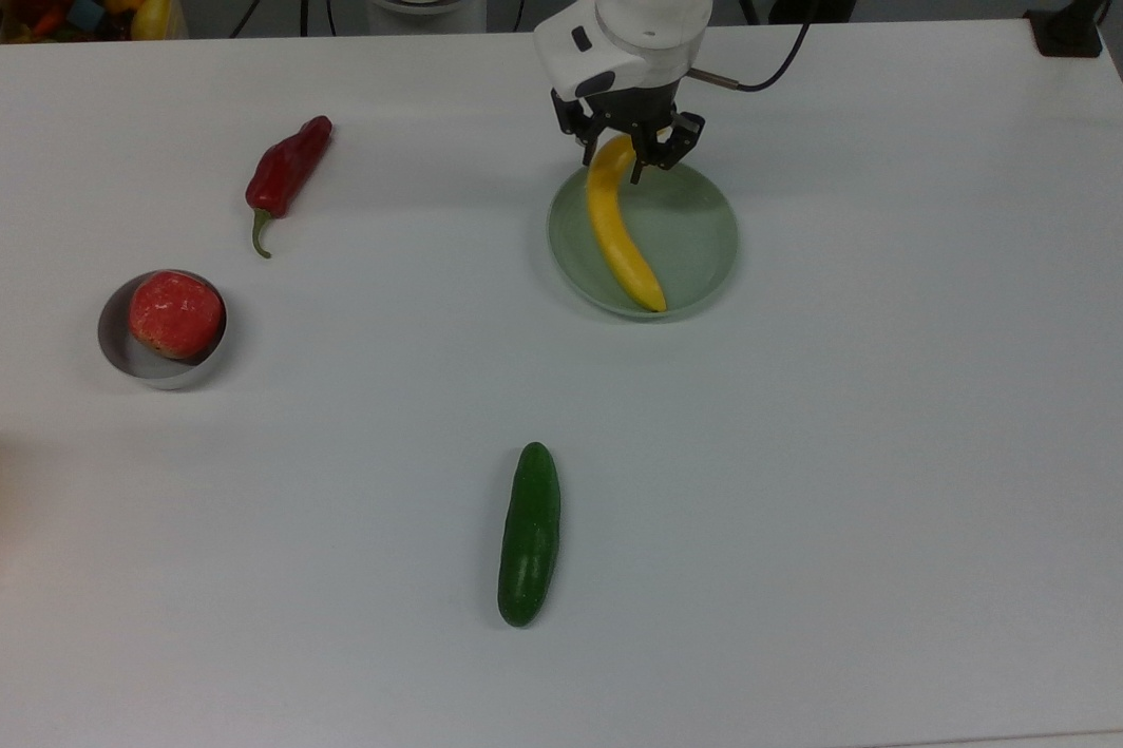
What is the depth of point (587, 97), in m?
0.834
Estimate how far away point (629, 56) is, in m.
0.710
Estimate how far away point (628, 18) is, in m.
0.689
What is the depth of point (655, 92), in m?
0.767
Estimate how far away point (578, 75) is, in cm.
71.7
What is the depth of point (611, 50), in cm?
71.3
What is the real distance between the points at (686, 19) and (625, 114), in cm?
11.9
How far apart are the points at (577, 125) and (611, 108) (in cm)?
9.4
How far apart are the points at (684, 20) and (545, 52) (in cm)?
10.9
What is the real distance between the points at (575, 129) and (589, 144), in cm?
2.0
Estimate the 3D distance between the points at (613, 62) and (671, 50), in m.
0.044
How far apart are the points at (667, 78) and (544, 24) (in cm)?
10.6
